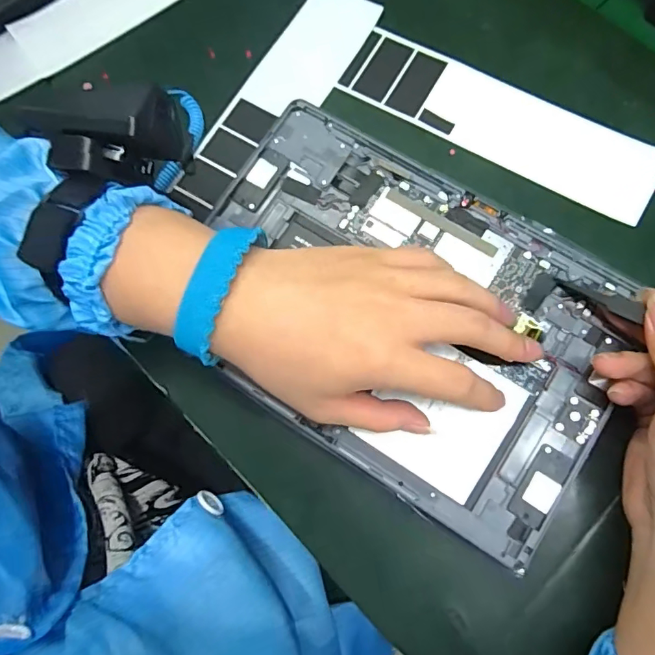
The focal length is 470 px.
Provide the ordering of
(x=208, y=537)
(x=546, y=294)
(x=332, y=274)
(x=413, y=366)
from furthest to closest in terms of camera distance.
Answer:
1. (x=208, y=537)
2. (x=546, y=294)
3. (x=332, y=274)
4. (x=413, y=366)

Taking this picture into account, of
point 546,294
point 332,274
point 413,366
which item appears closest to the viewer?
point 413,366

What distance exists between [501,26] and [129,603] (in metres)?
0.431

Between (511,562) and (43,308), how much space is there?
27.4 cm

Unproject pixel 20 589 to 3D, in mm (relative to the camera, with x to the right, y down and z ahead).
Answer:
(-137, 121, 243)

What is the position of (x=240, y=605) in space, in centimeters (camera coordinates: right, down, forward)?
(-4.4, 15.2, 26.9)

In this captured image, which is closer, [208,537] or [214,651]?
[214,651]

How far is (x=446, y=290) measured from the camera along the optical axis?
22.5 cm

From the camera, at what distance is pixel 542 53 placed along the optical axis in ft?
1.034

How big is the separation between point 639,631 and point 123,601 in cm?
25.5

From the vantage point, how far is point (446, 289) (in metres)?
0.225

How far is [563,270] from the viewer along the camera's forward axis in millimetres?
253

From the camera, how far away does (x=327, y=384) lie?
218 mm

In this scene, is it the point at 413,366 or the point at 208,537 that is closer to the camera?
the point at 413,366

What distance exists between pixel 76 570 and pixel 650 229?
388 mm

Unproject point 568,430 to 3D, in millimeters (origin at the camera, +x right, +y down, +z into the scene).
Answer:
(131, 55, 235)

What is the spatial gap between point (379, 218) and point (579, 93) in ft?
0.560

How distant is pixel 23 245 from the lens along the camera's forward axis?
25.0 cm

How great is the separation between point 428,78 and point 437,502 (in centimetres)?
27.9

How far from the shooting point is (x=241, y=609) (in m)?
0.267

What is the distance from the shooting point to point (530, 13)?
0.324 m

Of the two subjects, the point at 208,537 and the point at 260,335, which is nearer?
the point at 260,335

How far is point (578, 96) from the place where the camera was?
30.2cm
